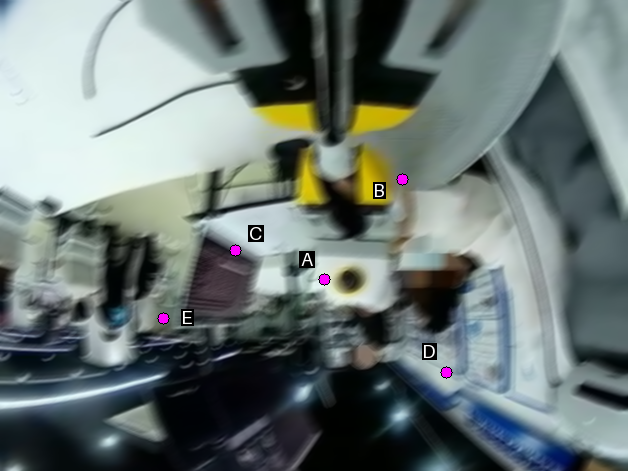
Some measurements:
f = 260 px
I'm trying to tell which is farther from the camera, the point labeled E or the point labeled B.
the point labeled E

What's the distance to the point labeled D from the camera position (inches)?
92.1 in

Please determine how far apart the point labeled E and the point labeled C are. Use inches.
199.2 in

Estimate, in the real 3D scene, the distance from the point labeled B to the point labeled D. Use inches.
113.9 in

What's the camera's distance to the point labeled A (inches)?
9.7 in

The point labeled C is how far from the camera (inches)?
27.6 in

